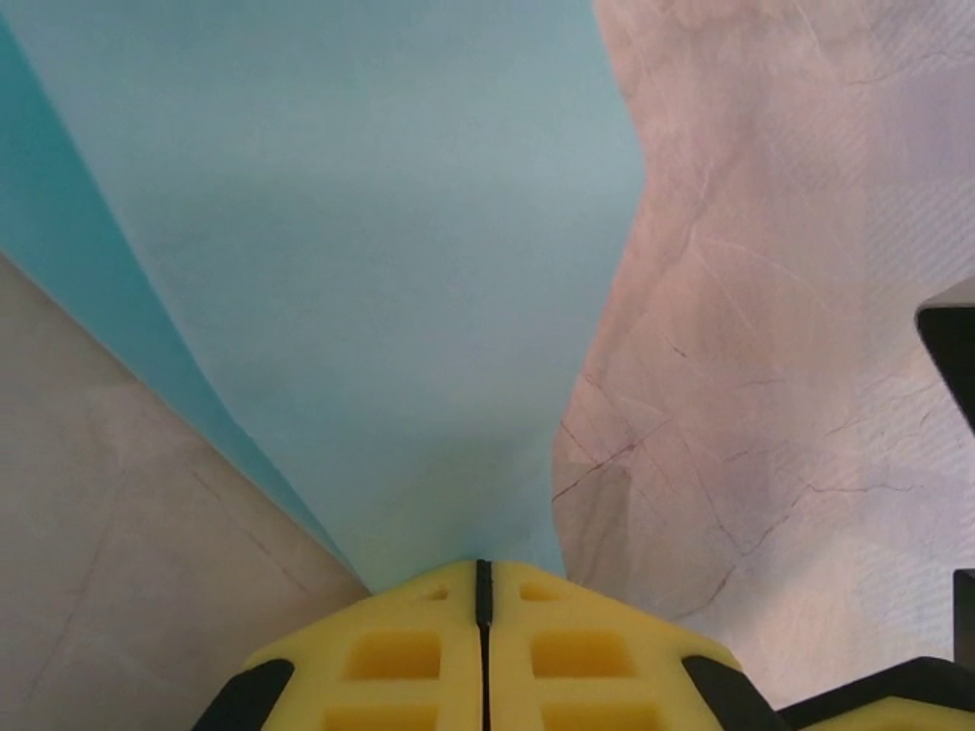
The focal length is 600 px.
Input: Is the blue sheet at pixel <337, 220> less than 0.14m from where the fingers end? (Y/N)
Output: Y
